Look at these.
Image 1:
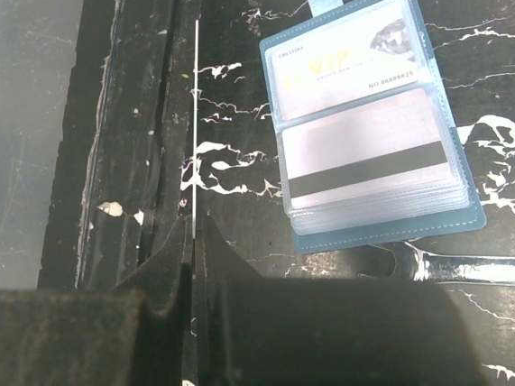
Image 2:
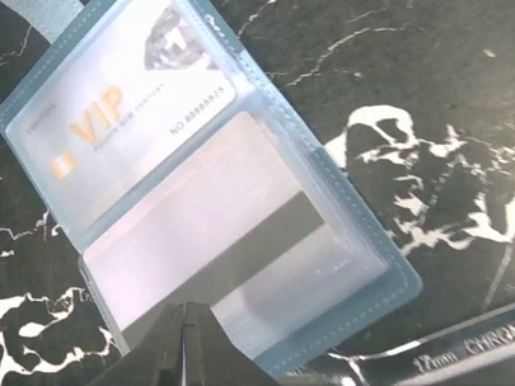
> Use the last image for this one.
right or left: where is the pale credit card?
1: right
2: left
2: left
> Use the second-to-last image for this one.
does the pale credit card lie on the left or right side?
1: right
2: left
1: right
